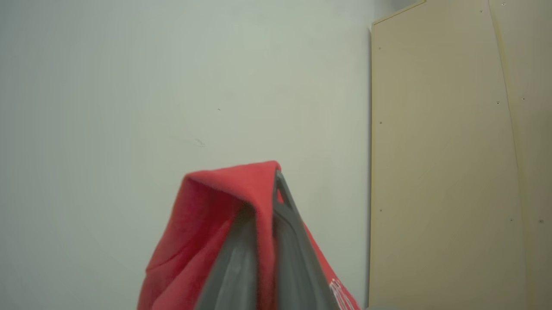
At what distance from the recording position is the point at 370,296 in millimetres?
779

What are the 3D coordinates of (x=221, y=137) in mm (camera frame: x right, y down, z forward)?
(-134, -81, 500)

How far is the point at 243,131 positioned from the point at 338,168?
387 millimetres

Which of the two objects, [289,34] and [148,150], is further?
[289,34]

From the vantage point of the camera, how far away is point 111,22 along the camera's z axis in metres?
0.36

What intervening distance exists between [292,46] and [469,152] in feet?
2.09

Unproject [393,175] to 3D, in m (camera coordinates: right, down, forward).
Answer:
(0.447, 0.015, 0.807)

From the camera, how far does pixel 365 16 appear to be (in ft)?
2.90

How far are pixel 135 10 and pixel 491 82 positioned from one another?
94.9cm

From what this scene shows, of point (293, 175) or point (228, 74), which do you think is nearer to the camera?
point (228, 74)

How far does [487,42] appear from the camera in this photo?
622 millimetres

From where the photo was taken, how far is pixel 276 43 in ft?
1.95

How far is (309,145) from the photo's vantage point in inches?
26.27

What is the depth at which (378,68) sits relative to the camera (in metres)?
0.87

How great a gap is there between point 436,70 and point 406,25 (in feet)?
0.80

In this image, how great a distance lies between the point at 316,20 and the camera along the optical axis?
27.59 inches

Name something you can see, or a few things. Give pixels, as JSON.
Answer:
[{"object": "soft red garment", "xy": [202, 224]}]

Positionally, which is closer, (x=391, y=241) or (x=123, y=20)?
(x=123, y=20)
